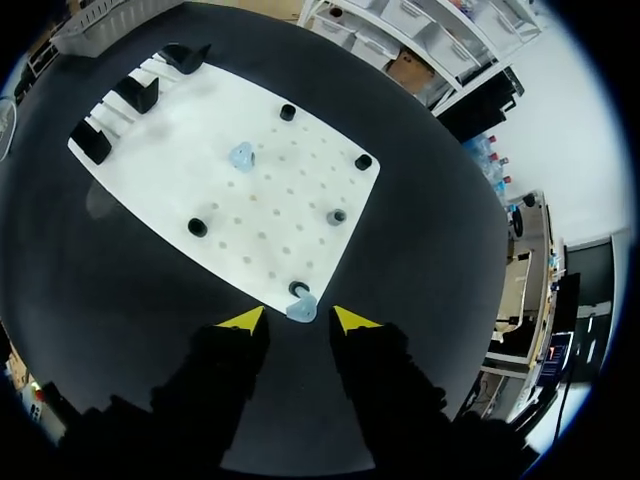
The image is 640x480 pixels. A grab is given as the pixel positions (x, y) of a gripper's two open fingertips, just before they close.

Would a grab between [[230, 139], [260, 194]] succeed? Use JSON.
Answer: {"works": true}

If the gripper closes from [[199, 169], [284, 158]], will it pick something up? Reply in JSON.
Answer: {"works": true}

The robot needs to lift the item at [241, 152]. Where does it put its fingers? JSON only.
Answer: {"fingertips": [[209, 153], [276, 176]]}

